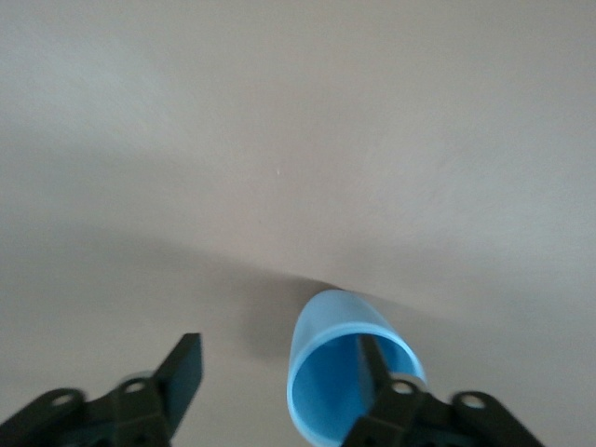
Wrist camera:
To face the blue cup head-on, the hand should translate 2.6 cm right and 5.5 cm down.
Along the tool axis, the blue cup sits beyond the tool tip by 5.6 cm.
